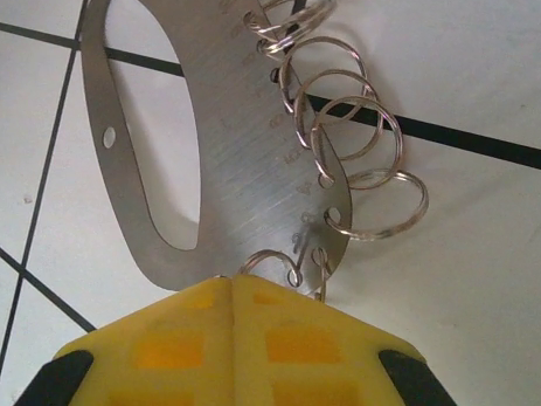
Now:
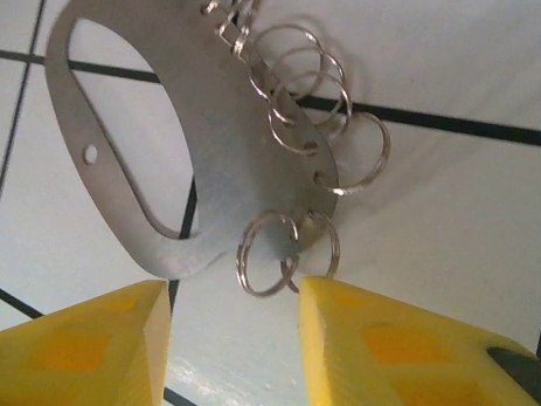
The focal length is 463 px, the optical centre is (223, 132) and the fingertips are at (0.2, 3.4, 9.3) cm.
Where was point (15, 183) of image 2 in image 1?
[57, 176]
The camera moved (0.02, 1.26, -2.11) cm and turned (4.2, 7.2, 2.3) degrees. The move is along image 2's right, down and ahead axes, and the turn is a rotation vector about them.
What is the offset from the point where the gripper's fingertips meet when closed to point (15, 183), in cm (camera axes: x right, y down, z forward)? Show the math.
In image 1: (57, 176)
Lens distortion: small
Without the rotation = (57, 176) rotated by (-4.2, -7.2, -2.3) degrees = (-12, 222)
Disparity in y = 222 - 183 = 39 px
Pixels from centre = 222 - 132 = 90 px
Depth = (focal length * move down - pixels from centre * move ahead) / disparity = (463 * 1.26 - 90 * (-2.11)) / 39 = (583.38 - (-189.9)) / 39 = 773.28 / 39 = 19.8 cm
Right of the camera = (x - centre x) * depth / focal length = (15 - 223) * 19.8 / 463 = -8.9 cm
Down from the camera = (y - centre y) * depth / focal length = (183 - 132) * 19.8 / 463 = 2.2 cm
Offset = (right, down, depth) - fingertips = (-8.9, 2.2, 19.8) - (0.2, 3.4, 9.3) = (-9.1, -1.2, 10.5) cm
If I closed now, would that point be between the fingertips? no
